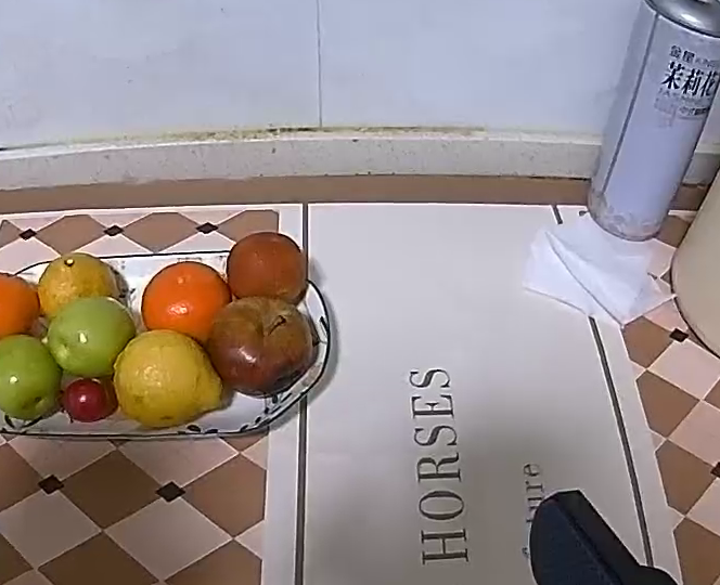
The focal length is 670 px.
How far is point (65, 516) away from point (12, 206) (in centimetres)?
33.1

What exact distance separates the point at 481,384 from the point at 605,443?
10.0 cm

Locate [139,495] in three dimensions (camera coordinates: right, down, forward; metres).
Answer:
(-0.139, 0.132, 0.400)

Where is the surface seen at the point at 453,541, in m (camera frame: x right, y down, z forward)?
(0.061, 0.152, 0.393)

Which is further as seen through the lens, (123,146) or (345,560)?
(123,146)

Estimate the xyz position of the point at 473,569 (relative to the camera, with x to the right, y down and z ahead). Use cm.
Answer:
(7.3, 16.7, 38.1)

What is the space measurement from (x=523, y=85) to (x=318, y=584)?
434 mm

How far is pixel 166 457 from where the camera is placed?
0.420 m

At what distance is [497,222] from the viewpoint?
58.0cm

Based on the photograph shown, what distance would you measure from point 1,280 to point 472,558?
37.3cm

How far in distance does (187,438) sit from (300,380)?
0.085 meters

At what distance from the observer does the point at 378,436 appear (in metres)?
0.439

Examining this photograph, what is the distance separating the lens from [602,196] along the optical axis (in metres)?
0.568

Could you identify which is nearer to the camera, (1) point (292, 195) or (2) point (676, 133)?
(2) point (676, 133)

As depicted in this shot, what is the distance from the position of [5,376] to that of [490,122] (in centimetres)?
45.2

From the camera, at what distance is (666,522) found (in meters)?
0.401

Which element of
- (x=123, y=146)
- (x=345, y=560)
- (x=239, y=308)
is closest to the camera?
(x=345, y=560)

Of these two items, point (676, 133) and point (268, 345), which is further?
point (676, 133)

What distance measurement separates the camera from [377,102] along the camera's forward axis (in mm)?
566

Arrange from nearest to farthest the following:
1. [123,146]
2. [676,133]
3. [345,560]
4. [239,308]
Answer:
[345,560], [239,308], [676,133], [123,146]

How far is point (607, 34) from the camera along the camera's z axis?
517 mm

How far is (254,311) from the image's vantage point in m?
0.418

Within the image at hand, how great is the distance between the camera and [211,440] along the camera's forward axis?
1.411ft
